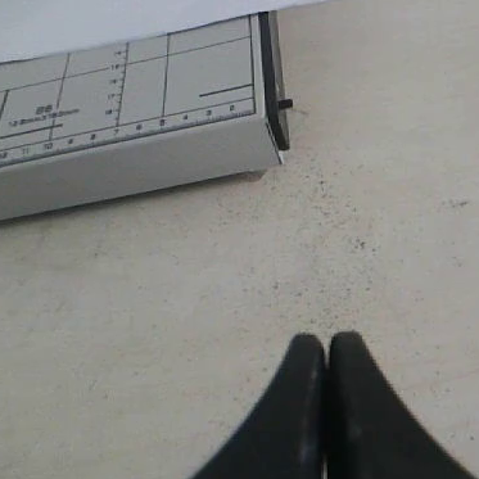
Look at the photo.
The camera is 0.211 m above the table.
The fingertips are 0.098 m off the table.
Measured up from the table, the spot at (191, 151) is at 0.026 m.
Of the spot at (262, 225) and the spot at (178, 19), the spot at (178, 19) is higher.
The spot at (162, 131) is 0.037 m above the table.
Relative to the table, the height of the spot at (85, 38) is 0.038 m.
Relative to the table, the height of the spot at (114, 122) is 0.037 m.
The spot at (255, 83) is 0.037 m above the table.
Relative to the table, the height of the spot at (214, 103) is 0.038 m.
